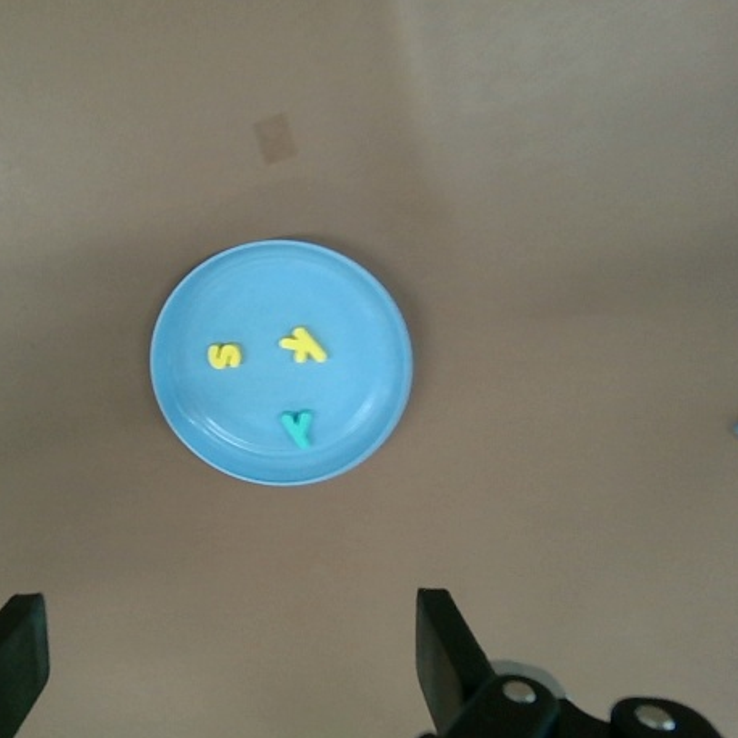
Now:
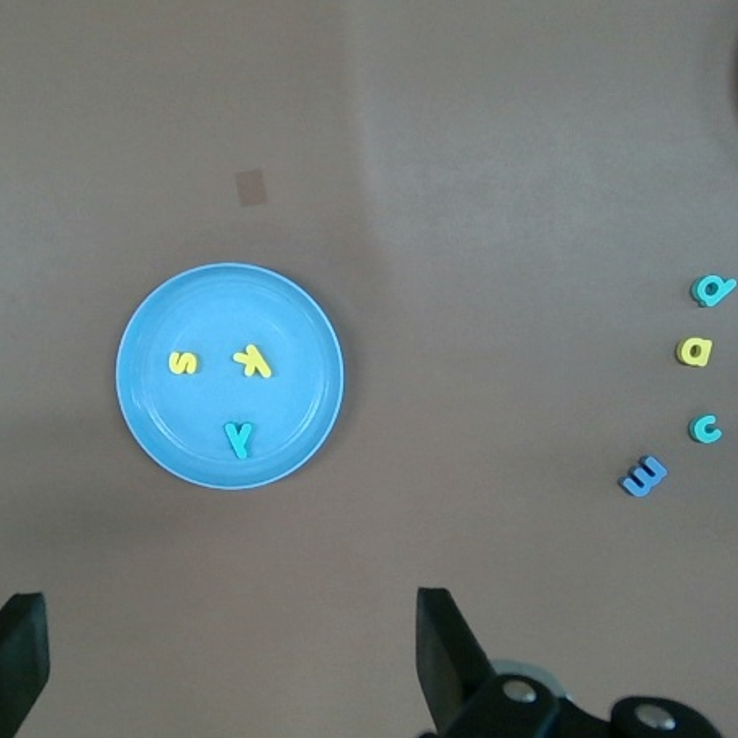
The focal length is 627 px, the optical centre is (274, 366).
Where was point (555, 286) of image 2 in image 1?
[661, 212]
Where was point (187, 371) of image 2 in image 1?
[231, 364]
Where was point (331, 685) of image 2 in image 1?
hidden
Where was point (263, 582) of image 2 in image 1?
[339, 565]
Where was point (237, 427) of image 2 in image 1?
[294, 417]
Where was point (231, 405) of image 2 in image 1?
[284, 394]
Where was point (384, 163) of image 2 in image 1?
[438, 84]
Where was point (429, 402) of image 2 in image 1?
[509, 365]
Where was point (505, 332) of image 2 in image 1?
[598, 276]
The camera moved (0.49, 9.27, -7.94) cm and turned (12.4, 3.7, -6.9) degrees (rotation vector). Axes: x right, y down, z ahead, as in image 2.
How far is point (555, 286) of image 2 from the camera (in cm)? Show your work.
Match in image 1: (661, 212)
Lens distortion: small
With the camera's turn undone = (661, 212) rotated by (-12.4, -3.7, 6.9) degrees = (607, 396)
Disparity in y = 396 − 286 = 110 px
Pixels from centre = 396 − 366 = 30 px
Depth = (focal length × move down − pixels from centre × move ahead) / disparity = (627 × 9.27 − 30 × (-7.94)) / 110 = (5812.29 − (-238.2)) / 110 = 6050.49 / 110 = 55.0 cm
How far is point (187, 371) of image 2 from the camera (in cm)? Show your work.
Match in image 1: (231, 364)
Lens distortion: small
With the camera's turn undone = (231, 364) rotated by (-12.4, -3.7, 6.9) degrees = (181, 494)
Disparity in y = 494 − 371 = 123 px
Pixels from centre = 494 − 366 = 128 px
Depth = (focal length × move down − pixels from centre × move ahead) / disparity = (627 × 9.27 − 128 × (-7.94)) / 123 = (5812.29 − (-1016.32)) / 123 = 6828.61 / 123 = 55.5 cm
